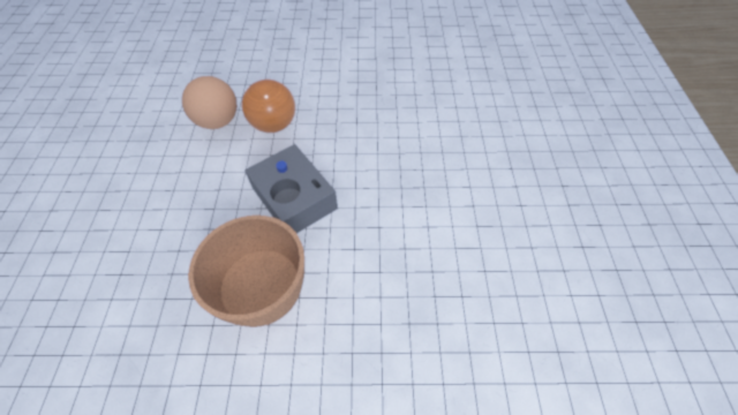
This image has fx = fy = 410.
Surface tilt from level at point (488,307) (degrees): 0
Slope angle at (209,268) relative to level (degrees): 79
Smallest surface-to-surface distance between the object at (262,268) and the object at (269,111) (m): 0.14
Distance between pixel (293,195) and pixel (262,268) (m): 0.09
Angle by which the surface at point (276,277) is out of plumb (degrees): 90
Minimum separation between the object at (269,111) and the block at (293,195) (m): 0.04
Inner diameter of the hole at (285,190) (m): 0.03
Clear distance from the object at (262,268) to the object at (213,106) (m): 0.17
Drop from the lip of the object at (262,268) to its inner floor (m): 0.05
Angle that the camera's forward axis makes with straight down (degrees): 34
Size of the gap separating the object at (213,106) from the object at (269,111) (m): 0.01
